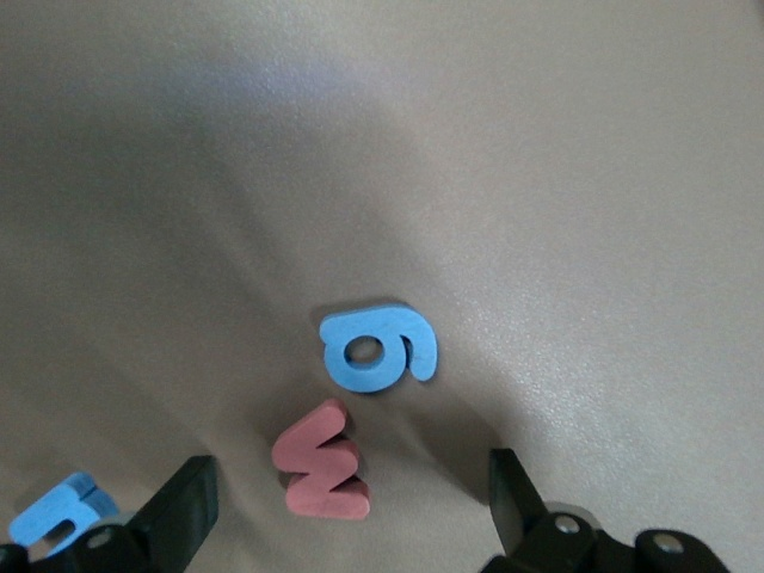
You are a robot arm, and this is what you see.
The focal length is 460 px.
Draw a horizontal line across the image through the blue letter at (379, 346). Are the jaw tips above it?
No.
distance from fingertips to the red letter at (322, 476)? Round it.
About 3cm.
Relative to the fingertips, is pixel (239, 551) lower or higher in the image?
Lower.
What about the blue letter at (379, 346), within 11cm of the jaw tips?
Yes.
